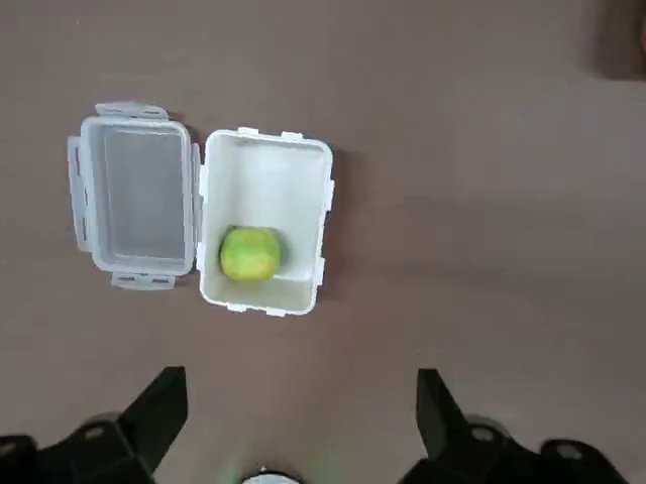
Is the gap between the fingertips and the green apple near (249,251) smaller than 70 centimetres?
Yes.

